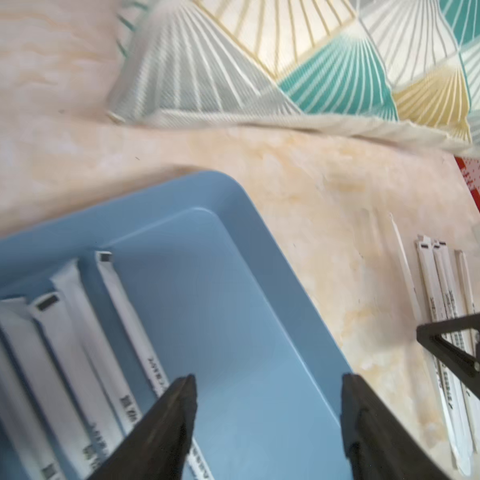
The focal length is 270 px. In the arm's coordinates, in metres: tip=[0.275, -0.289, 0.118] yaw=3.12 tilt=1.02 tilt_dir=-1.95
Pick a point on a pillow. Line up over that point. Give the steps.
Pillow: pixel (389, 71)
Where the gripper would land: (189, 386)
Gap right in the image ≈ 0.099 m
Gap up in the image ≈ 0.207 m
Image right, in the arm's axes = (cos(yaw), sin(yaw)) = (cos(3.12), sin(3.12)) = (-1.000, 0.022)
Image up, in the arm's axes = (-sin(yaw), cos(yaw)) = (-0.022, -1.000)
Move = gap right × image right + gap up × image up = 0.099 × (-1.000, 0.022) + 0.207 × (-0.022, -1.000) = (-0.104, -0.205) m
New position = tip + move = (0.275, -0.289) + (-0.104, -0.205) = (0.171, -0.494) m
Length of the move = √((-0.104)² + (-0.205)²) = 0.230 m
Lined up already (within 0.02 m)? 0.230 ≥ 0.02, so no
